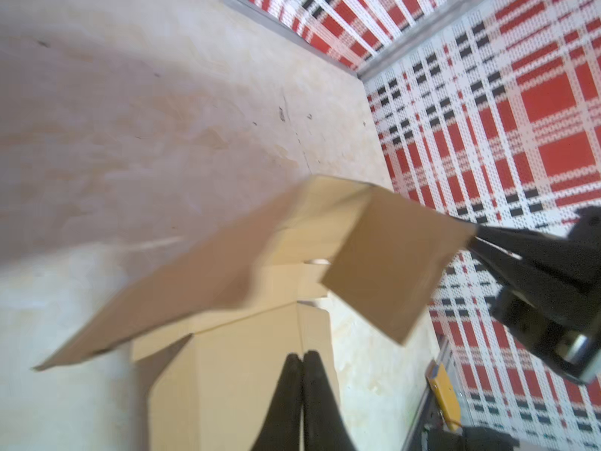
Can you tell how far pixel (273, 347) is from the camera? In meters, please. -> 0.277m
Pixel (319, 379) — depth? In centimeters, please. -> 7.7cm
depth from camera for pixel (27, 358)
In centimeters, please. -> 15.9cm
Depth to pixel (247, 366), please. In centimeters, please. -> 25.2cm
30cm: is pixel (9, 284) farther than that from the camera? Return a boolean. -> false
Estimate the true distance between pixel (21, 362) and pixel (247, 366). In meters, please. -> 0.160m
